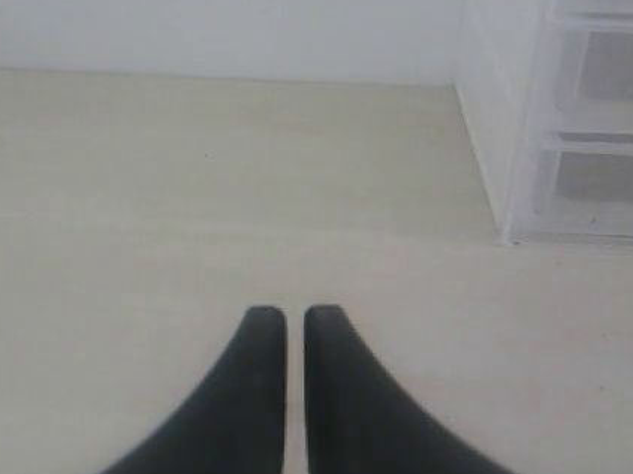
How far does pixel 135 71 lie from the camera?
0.694m

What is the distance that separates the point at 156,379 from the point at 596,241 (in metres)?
0.286

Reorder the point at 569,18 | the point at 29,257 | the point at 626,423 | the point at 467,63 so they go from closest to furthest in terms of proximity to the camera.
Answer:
1. the point at 626,423
2. the point at 569,18
3. the point at 29,257
4. the point at 467,63

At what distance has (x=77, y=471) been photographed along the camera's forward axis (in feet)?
1.067

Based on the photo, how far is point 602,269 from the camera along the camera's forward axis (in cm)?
45.7

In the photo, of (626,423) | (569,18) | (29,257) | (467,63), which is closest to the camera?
(626,423)

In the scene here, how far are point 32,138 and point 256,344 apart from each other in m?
0.537

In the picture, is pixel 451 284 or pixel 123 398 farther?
pixel 451 284

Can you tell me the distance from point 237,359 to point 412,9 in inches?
23.61

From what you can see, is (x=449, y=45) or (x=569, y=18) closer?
(x=569, y=18)

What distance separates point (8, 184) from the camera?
52.2 cm

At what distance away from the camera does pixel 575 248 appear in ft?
1.557

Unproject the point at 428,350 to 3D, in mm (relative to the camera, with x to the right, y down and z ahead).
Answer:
(59, 59, 394)

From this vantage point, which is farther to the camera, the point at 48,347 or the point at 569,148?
the point at 569,148

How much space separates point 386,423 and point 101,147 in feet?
1.741

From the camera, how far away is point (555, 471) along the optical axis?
1.095 feet

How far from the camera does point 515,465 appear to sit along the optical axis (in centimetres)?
33.5

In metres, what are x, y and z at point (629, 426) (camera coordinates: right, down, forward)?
(0.145, 0.088, 0.356)

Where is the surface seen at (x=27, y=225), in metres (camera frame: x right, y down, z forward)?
(-0.189, -0.008, 0.480)

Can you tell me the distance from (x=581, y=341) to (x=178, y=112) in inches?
14.96

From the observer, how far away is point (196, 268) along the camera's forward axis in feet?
1.464

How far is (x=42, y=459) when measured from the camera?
1.082 feet
